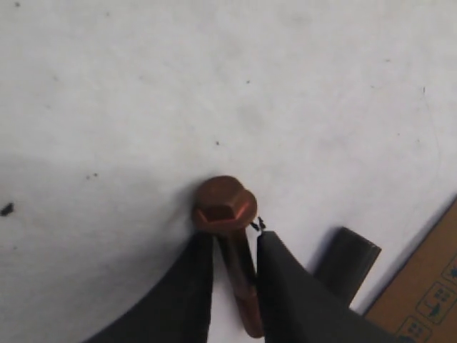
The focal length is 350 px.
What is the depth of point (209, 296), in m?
0.117
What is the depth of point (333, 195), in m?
0.155
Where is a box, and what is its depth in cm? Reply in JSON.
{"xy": [428, 301], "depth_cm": 17.8}
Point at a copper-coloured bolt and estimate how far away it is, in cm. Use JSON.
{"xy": [227, 207], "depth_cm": 10.0}
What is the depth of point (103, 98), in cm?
9.5
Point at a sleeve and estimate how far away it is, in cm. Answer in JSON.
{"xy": [350, 261], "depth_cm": 14.7}
